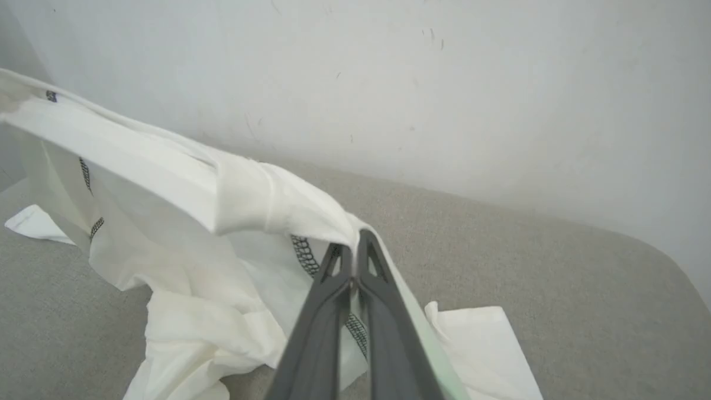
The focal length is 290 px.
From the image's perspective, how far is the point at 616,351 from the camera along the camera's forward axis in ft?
0.953

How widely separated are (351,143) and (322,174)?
16.9 cm

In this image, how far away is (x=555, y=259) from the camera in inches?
15.14

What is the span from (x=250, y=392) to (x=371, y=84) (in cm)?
50.1

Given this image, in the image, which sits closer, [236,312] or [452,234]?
[236,312]

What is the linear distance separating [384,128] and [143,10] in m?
0.568

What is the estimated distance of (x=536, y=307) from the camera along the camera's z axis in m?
0.323

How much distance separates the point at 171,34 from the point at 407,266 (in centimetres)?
68.3

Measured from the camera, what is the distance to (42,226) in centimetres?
37.3

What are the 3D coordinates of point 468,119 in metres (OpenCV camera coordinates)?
(0.204, -0.147, 0.533)

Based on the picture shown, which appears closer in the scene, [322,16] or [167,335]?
[167,335]

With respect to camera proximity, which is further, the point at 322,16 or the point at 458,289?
the point at 322,16

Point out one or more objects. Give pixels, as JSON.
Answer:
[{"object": "garment", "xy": [175, 184]}]

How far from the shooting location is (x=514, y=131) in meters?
0.519

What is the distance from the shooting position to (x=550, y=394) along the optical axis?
0.255 meters

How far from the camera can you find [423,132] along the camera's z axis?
0.579 meters

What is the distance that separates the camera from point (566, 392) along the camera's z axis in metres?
0.257

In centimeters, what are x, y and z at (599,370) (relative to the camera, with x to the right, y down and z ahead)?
(23.8, 16.6, 27.5)
